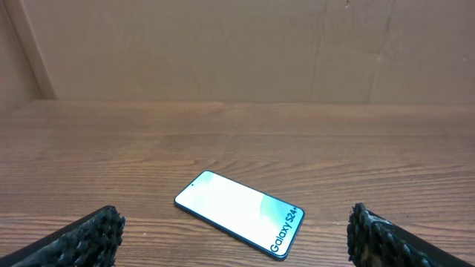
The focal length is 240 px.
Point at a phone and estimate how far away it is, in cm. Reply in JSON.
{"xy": [251, 215], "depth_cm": 29.6}
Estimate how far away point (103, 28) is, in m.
0.546
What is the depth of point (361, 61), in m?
0.568
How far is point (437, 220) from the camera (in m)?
0.299
